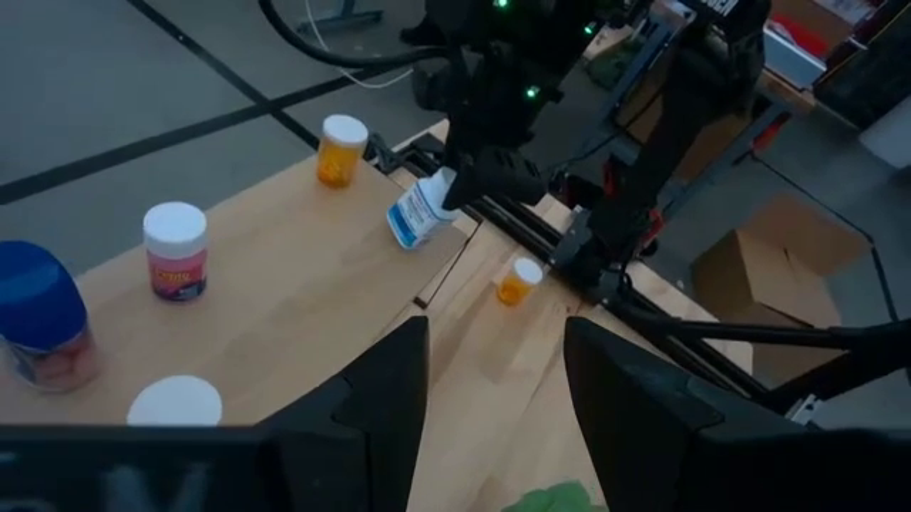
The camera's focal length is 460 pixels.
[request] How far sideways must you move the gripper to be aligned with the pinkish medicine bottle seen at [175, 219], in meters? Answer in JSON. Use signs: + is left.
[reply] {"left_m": 0.204}
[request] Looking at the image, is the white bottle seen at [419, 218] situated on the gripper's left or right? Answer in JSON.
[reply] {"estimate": "left"}
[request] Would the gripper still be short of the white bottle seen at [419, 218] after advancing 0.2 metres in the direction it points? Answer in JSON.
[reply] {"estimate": true}
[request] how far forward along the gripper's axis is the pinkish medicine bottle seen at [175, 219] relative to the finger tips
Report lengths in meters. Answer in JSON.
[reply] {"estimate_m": 0.206}
